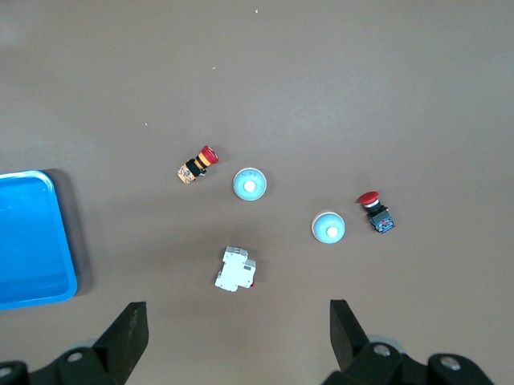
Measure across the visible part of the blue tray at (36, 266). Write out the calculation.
Actual span ≈ 26.2 cm
Edge pixels: (38, 172), (38, 304)
Span in pixels = 304 − 172 = 132 px
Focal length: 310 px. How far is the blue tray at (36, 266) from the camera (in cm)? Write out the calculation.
Distance from the camera = focal length × actual span / span in pixels = 310 × 26.2 / 132 = 61.5 cm
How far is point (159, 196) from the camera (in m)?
0.61
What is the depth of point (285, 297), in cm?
64.2
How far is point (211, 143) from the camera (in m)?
0.60
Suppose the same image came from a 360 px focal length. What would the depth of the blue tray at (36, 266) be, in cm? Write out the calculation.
Distance from the camera = focal length × actual span / span in pixels = 360 × 26.2 / 132 = 71.5 cm
